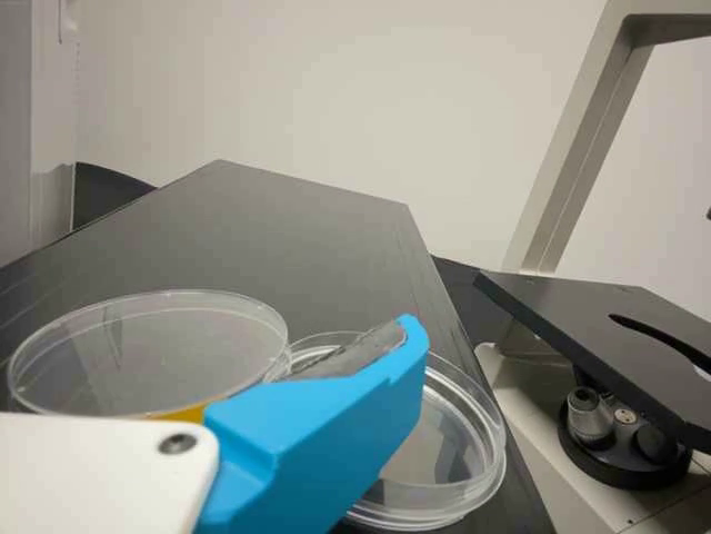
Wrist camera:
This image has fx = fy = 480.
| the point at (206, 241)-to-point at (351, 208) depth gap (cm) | 19.7 |
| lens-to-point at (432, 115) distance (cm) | 97.6 |
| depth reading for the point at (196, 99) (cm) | 99.1 |
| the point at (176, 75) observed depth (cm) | 97.7 |
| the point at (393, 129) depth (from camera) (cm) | 98.9 |
